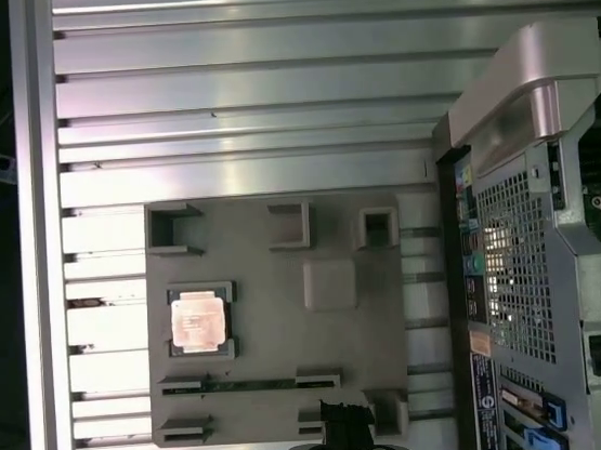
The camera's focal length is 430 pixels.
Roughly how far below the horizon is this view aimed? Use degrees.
Around 83°.
